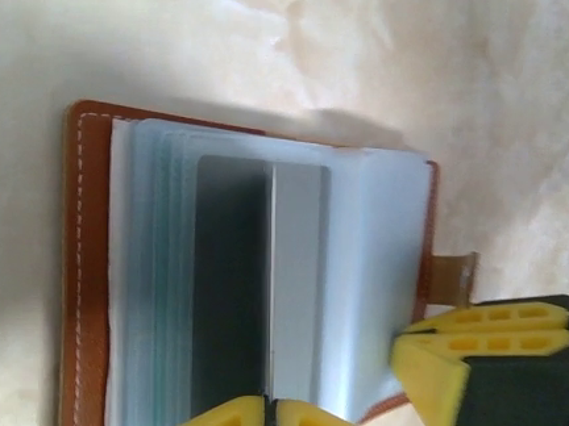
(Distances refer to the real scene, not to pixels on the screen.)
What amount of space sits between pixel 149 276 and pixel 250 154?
0.139 feet

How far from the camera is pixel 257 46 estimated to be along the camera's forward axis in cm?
15.3

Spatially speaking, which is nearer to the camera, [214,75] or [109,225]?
[109,225]

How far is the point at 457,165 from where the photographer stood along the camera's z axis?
246mm

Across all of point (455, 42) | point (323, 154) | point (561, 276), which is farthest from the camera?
point (561, 276)

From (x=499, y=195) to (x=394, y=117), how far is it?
0.358 ft

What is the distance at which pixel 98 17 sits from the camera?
0.118 m

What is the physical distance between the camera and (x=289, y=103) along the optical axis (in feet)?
0.537

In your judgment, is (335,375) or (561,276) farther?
(561,276)

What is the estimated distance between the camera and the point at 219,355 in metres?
0.136

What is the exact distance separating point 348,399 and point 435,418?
3.3 cm

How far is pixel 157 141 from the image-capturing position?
120 millimetres

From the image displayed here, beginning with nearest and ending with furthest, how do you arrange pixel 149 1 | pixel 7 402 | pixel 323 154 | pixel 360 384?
pixel 7 402 → pixel 149 1 → pixel 323 154 → pixel 360 384

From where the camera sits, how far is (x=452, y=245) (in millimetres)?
247

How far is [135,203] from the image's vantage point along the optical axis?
11.8 cm

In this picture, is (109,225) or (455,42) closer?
(109,225)

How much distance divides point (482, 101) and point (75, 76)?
20.6 cm

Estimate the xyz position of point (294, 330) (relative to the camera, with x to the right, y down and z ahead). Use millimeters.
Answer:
(3, 35, 153)

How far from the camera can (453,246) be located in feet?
0.814

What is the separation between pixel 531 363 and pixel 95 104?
0.476 feet

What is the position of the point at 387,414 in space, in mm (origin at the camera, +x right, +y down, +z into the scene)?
(44, 85, 216)

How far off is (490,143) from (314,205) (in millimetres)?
153

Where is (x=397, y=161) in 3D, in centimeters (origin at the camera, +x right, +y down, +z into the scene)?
(4.0, -1.8, 18.7)
